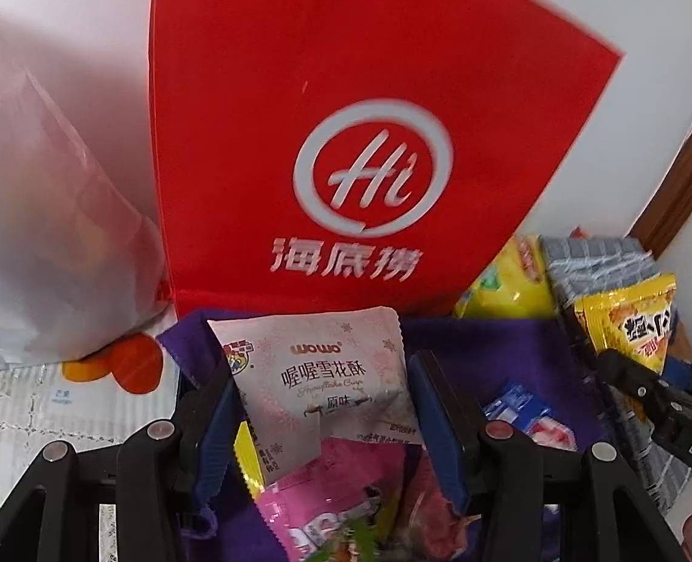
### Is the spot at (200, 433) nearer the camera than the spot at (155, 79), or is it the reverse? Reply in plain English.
Of the two, the spot at (200, 433) and the spot at (155, 79), the one nearest the camera is the spot at (200, 433).

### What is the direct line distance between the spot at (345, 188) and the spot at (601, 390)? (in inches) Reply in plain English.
Taking depth into account, the spot at (345, 188) and the spot at (601, 390) are 11.9 in apart.

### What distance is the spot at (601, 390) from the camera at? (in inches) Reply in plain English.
The photo places the spot at (601, 390) at a depth of 11.1 in.

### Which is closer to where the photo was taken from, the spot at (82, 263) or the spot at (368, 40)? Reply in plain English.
Of the spot at (82, 263) and the spot at (368, 40), the lower depth value goes to the spot at (368, 40).

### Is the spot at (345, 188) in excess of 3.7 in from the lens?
Yes

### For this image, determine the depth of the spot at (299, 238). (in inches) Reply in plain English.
Looking through the camera, the spot at (299, 238) is about 8.5 in away.

